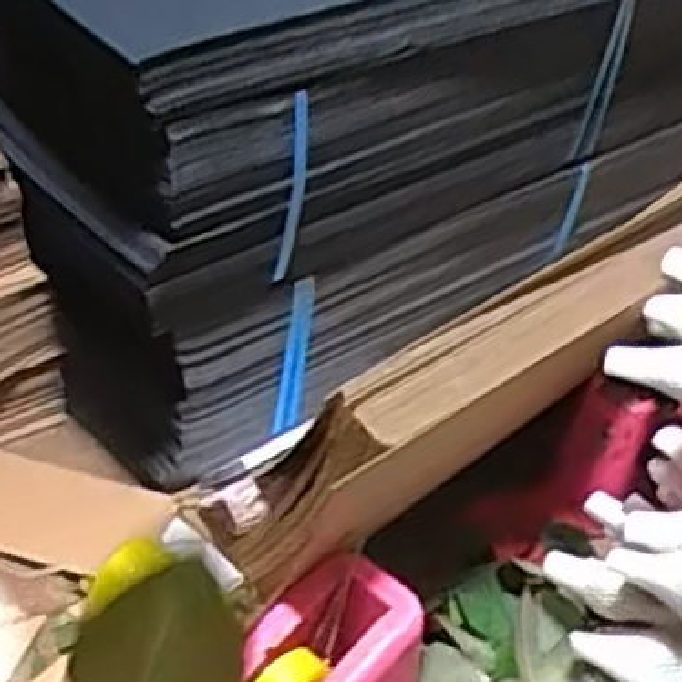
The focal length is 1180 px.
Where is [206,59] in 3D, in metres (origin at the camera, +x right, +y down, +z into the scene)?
(-0.067, -0.141, 0.595)

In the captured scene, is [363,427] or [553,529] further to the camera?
[553,529]

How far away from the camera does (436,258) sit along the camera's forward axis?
0.825 metres

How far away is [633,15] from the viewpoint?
2.609 ft

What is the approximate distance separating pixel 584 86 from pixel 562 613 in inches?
14.00

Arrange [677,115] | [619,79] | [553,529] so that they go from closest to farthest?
1. [553,529]
2. [619,79]
3. [677,115]

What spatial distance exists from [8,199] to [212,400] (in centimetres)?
17.7

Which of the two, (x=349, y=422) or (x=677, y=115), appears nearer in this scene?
(x=349, y=422)

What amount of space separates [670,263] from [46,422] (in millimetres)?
423

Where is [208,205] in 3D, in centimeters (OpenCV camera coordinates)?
(-7.3, -7.5, 65.2)

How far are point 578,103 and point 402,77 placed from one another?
0.603 feet

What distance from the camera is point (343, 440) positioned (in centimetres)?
58.8

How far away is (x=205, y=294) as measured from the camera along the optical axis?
696mm

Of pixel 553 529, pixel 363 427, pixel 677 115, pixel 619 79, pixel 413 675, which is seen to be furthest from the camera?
pixel 677 115

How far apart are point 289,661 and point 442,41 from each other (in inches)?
14.16

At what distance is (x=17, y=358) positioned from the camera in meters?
0.771

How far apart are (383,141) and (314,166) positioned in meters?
0.053

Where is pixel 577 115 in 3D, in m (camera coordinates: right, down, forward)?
(0.164, -0.157, 0.833)

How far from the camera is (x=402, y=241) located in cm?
78.9

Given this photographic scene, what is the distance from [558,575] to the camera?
68.0 centimetres

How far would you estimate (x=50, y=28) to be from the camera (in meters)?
0.703

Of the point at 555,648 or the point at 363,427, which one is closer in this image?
the point at 363,427

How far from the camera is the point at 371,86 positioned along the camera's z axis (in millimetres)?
684
